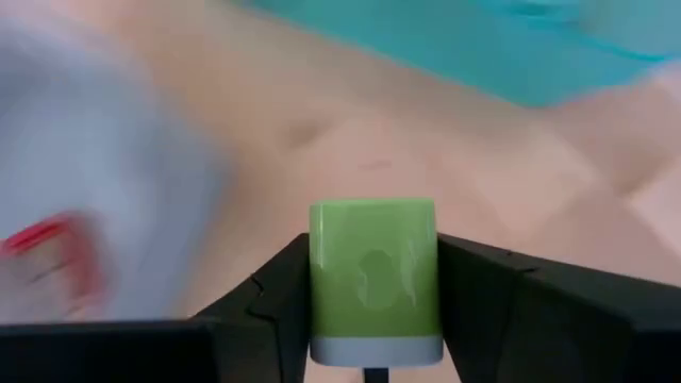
Checking the green block @ (374, 270) against point (70, 272), the one with less depth is the green block @ (374, 270).
Point (674, 186) is at a depth of 5.9 inches.
The camera sees point (354, 168) at a depth of 6.6 inches.
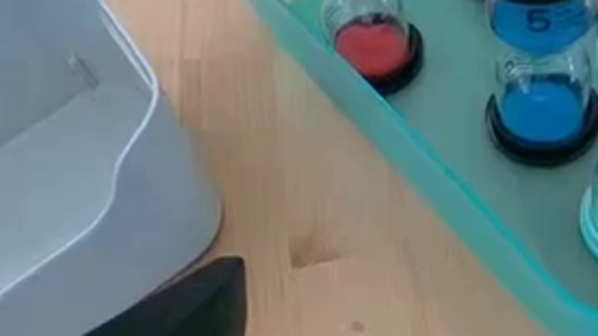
Checking point (555, 14) against point (16, 94), the one with less depth is point (555, 14).
Point (449, 1) is at a depth of 13.3 inches.
The camera sees point (157, 63) at a depth of 14.5 inches.
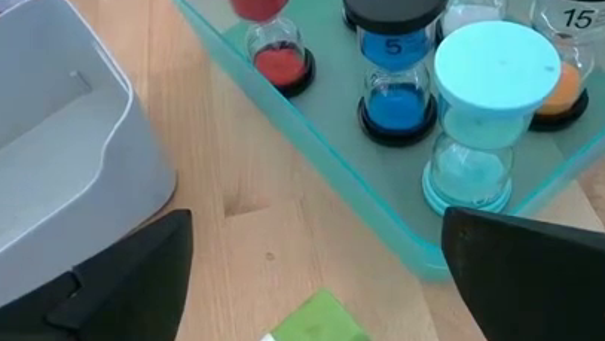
Checking point (76, 228) against point (280, 30), the one with less depth is point (76, 228).
Point (492, 209) is at a depth of 9.6 inches.
The camera sees point (396, 104) at a depth of 10.5 inches.
